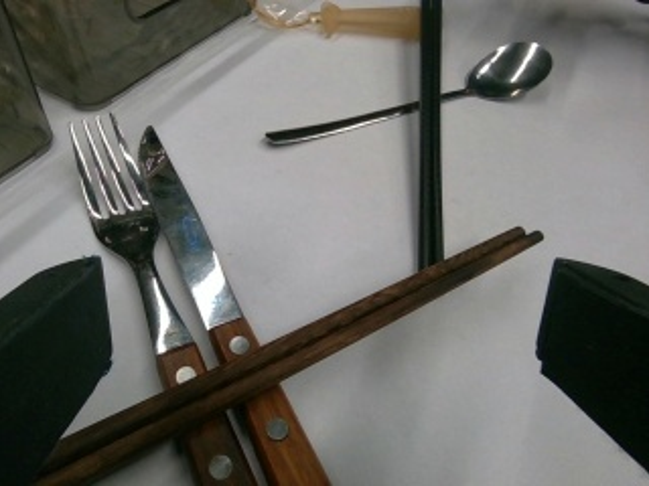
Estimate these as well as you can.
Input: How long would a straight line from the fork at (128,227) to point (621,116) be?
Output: 28.5 cm
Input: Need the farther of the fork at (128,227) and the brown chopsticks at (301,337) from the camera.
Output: the fork
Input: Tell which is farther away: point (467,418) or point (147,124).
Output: point (147,124)
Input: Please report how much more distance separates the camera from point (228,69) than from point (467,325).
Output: 7.8 cm
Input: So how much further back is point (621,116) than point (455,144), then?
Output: 4.5 cm
